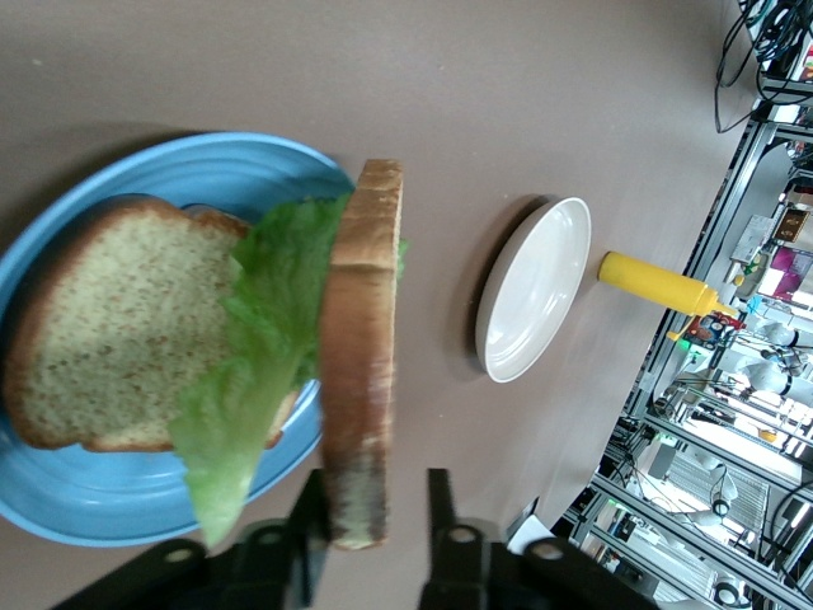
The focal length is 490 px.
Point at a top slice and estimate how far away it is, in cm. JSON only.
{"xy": [360, 345], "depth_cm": 10.4}
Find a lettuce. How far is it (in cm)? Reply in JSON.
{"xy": [248, 369], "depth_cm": 20.6}
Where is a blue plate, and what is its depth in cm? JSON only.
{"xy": [78, 507], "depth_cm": 21.0}
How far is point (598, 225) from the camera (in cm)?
63.8
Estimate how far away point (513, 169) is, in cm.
41.2
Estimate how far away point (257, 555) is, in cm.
10.9
